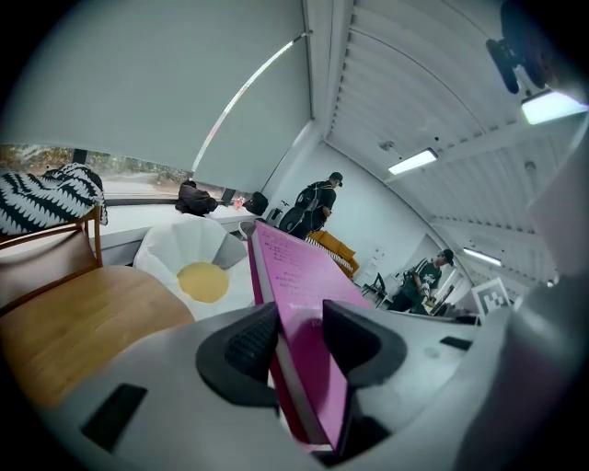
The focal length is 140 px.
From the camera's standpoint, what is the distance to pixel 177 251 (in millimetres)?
747

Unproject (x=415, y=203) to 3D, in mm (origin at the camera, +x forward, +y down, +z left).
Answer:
(3147, -864, -3299)

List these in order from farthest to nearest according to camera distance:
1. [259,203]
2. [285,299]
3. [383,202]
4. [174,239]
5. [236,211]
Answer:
1. [383,202]
2. [259,203]
3. [236,211]
4. [174,239]
5. [285,299]

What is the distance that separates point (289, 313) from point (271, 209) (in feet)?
10.207

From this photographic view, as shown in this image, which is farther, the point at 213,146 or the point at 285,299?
the point at 213,146

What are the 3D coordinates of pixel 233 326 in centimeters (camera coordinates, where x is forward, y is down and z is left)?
(6.8, 5.3, 3.7)

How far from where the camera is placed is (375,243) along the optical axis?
137.09 inches

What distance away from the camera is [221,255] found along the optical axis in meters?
1.051

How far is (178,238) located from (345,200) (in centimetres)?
344.1

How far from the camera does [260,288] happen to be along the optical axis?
12.2 cm

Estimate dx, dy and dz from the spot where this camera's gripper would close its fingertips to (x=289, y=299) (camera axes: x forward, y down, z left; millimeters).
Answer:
(2, 2, 15)

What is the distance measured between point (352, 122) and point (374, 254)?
320.7cm

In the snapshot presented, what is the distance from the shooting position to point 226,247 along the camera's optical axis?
3.593ft

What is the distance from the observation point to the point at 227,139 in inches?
41.27

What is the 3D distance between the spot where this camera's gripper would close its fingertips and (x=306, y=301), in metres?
0.012

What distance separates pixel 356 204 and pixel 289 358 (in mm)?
3744

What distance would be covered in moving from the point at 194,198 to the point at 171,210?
22.3cm

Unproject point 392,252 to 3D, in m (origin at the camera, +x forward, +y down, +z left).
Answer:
(3.481, 0.510, -2.699)

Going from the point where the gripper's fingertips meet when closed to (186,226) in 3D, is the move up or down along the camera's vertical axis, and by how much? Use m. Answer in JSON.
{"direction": "up", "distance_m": 0.109}

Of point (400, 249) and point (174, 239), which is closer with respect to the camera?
point (174, 239)

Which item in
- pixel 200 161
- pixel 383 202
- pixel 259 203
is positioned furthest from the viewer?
pixel 383 202

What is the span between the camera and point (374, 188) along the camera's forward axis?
129.32 inches

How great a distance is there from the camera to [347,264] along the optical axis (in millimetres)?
3270

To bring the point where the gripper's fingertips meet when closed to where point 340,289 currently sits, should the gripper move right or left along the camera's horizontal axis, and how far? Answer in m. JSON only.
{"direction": "right", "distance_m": 0.046}

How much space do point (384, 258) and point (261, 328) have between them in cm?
428.1

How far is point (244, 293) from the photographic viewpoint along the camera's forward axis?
0.905 metres

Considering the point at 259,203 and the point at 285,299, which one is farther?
the point at 259,203
